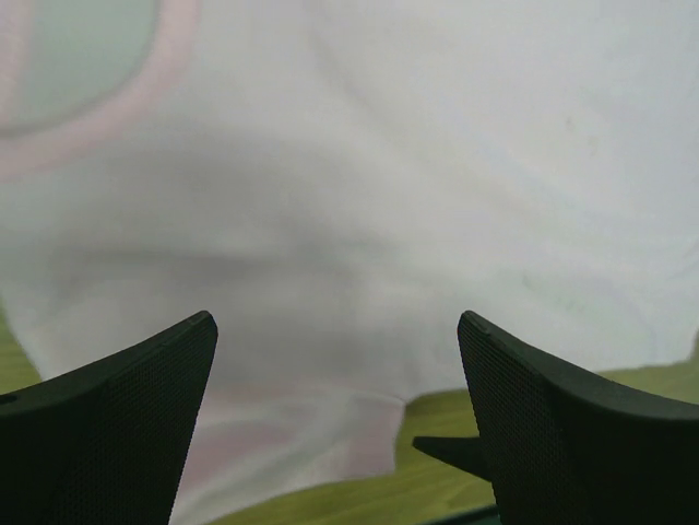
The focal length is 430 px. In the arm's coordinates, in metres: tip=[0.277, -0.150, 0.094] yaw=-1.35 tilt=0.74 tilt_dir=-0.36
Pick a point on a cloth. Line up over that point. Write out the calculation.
Cloth: at (335, 175)
Where the gripper would land: (268, 265)
Offset right in the picture ≈ 0.038 m
Offset up in the picture ≈ 0.044 m
Picture right, in the arm's axes = (cos(yaw), sin(yaw)) = (cos(-1.35), sin(-1.35)) = (0.219, -0.976)
Picture up, in the arm's axes = (-sin(yaw), cos(yaw)) = (0.976, 0.219)
Move = offset right × picture right + offset up × picture up = 0.038 × (0.219, -0.976) + 0.044 × (0.976, 0.219) = (0.051, -0.027) m
Target = tip + move = (0.277, -0.150) + (0.051, -0.027) = (0.328, -0.177) m
Length of the move = √(0.051² + (-0.027)²) = 0.058 m
Lined up before moving (within 0.02 m)? 0.058 ≥ 0.02, so no
